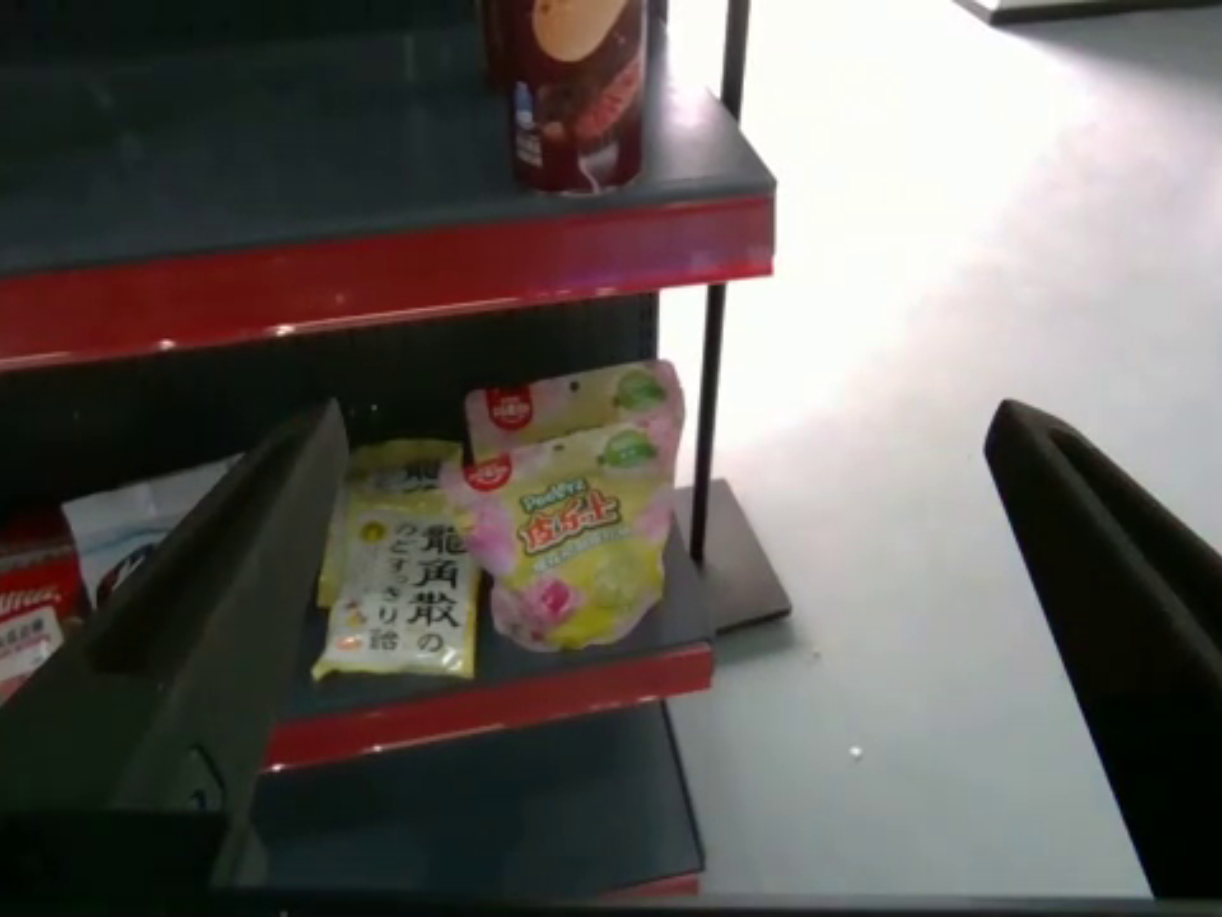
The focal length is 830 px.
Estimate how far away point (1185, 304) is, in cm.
214.9
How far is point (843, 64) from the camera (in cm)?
294.3
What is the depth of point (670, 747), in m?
1.10
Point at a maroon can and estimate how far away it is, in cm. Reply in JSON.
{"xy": [576, 39], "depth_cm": 35.6}
